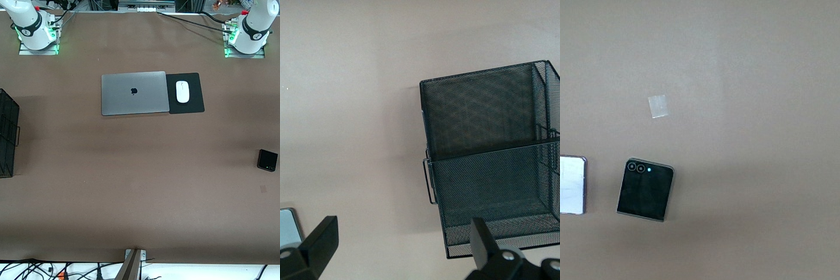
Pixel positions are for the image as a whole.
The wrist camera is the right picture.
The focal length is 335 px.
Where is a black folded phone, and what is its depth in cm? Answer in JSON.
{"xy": [645, 190], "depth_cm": 49.0}
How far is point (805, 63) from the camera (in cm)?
46.6
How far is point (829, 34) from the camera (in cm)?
45.8
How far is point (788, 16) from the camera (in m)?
0.455
